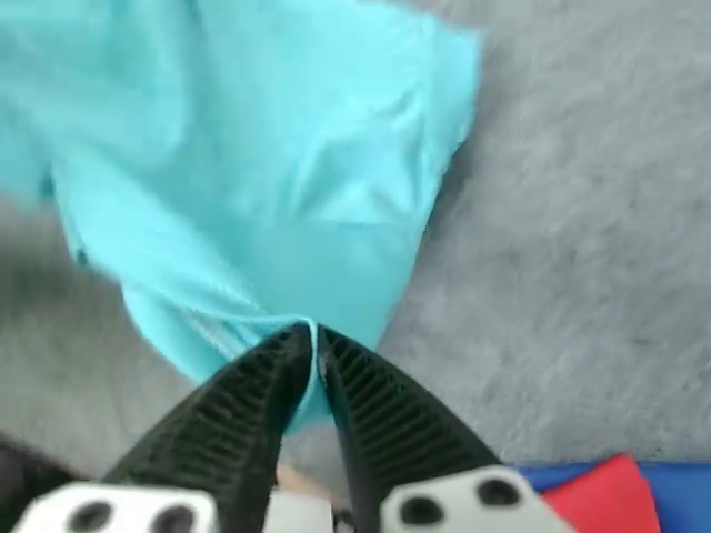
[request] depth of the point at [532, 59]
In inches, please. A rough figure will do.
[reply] 10 inches
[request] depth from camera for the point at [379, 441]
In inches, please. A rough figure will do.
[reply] 4 inches
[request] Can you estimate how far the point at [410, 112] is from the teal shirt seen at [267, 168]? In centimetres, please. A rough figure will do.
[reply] 7 centimetres
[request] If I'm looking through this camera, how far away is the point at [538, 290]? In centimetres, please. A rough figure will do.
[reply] 27 centimetres
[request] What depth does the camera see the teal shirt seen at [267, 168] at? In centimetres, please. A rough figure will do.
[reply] 25 centimetres
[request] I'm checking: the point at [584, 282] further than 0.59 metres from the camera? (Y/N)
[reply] N
